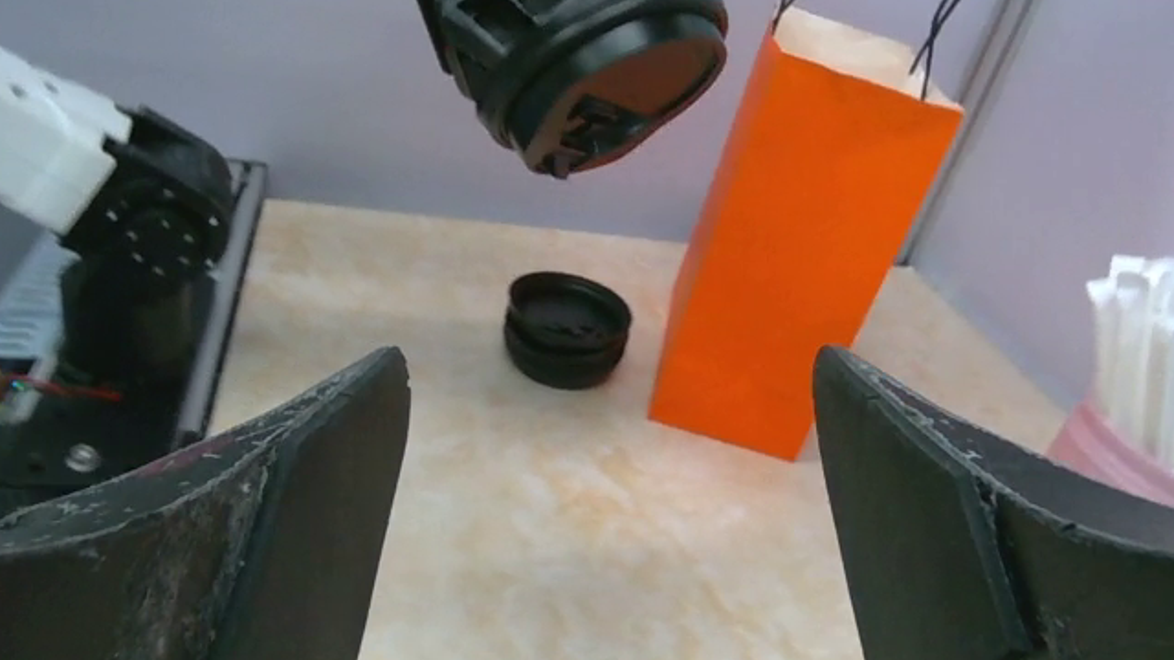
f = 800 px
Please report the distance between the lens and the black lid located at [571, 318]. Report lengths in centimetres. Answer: 58.6 centimetres.
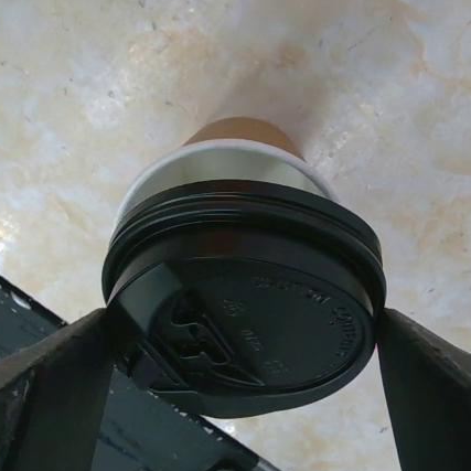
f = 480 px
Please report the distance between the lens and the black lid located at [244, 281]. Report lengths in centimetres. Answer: 12.5 centimetres.
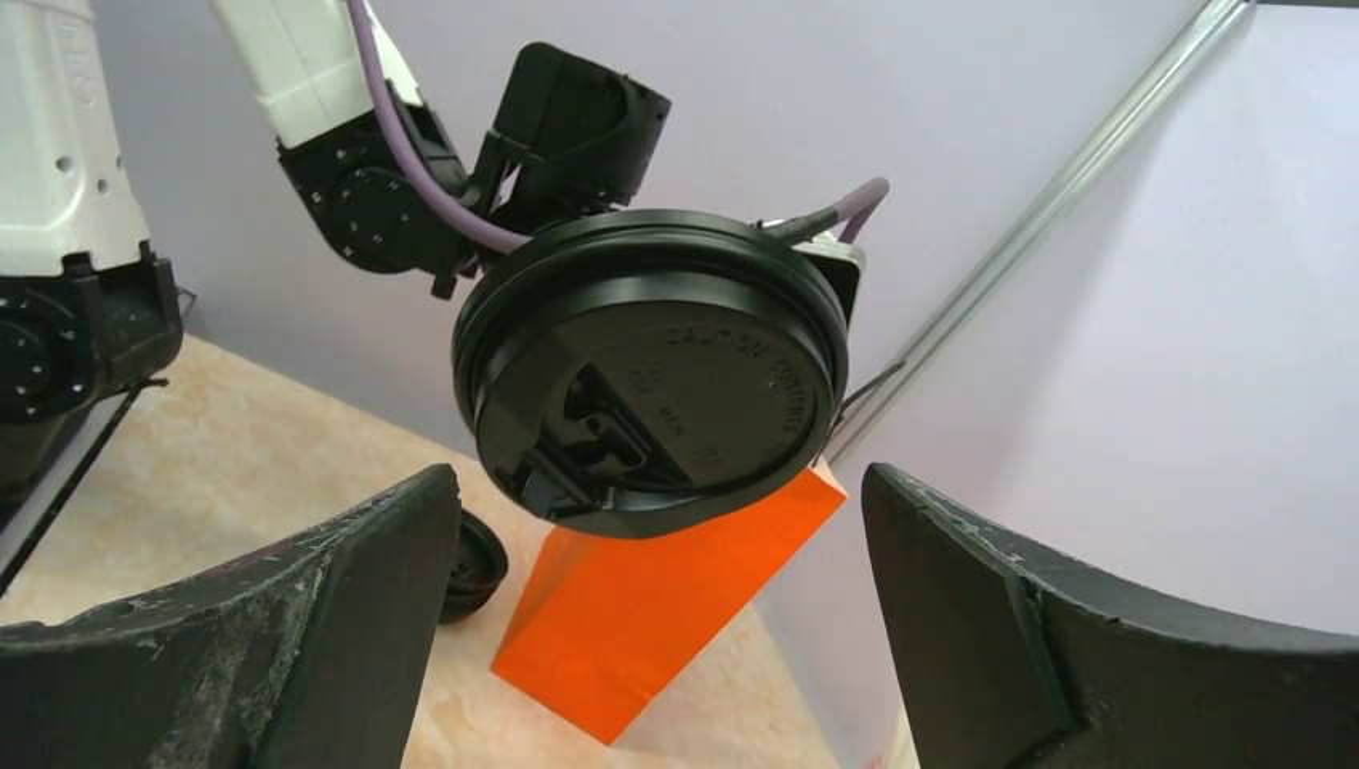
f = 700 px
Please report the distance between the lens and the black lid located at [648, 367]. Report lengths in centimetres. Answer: 13.7 centimetres.
